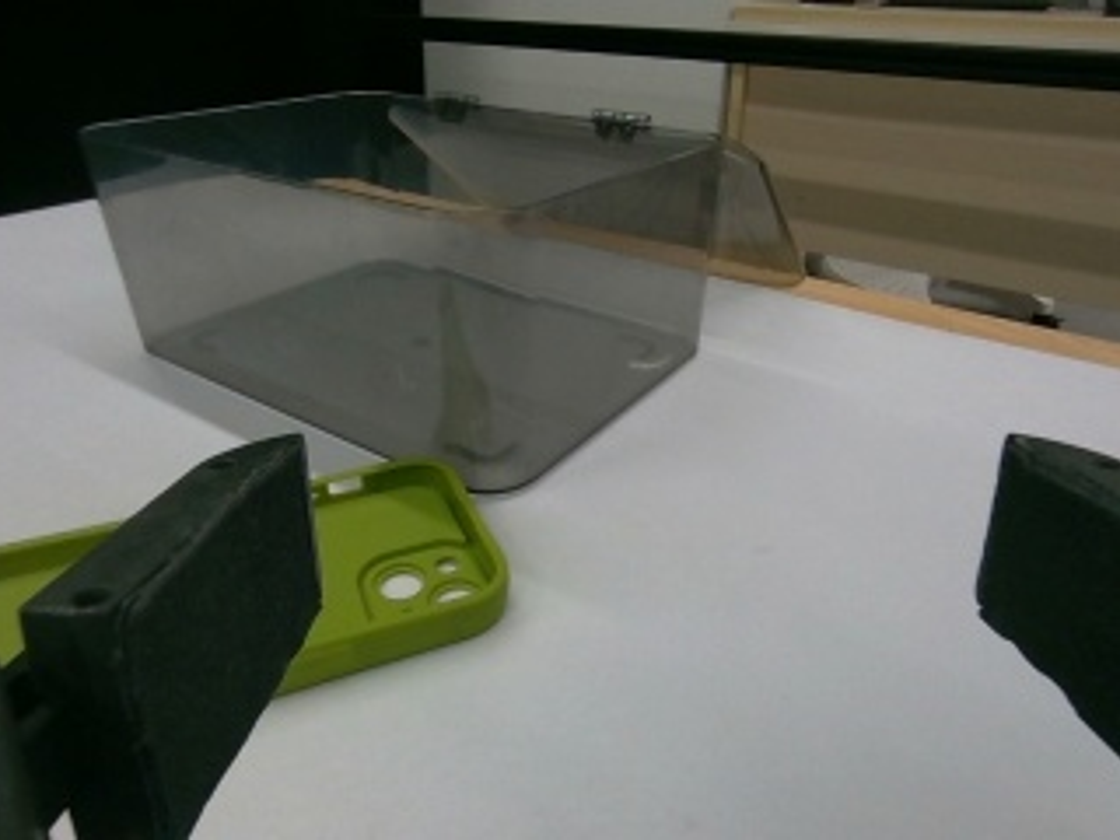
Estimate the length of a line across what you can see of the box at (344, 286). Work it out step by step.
Actual size ≈ 25.0 cm
Opposite edges: (123, 274), (696, 306)
Size in the image = sqrt((696 - 123)^2 + (306 - 274)^2) = 574 px
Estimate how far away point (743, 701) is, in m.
0.188
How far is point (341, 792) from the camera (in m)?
0.164
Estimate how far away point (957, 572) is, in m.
0.232
